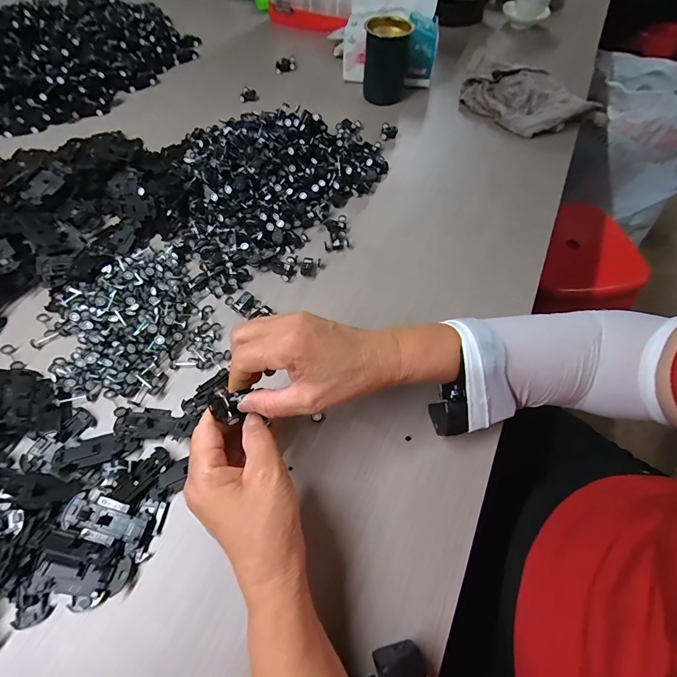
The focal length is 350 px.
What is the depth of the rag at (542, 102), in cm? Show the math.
Opposite edges: (492, 70), (604, 126)
True size: about 20.6 cm
Apparent size = sqrt((604 - 492)^2 + (126 - 70)^2) = 125 px
Distance = focal length * true size / apparent size = 350 * 20.6 / 125 = 57.7 cm
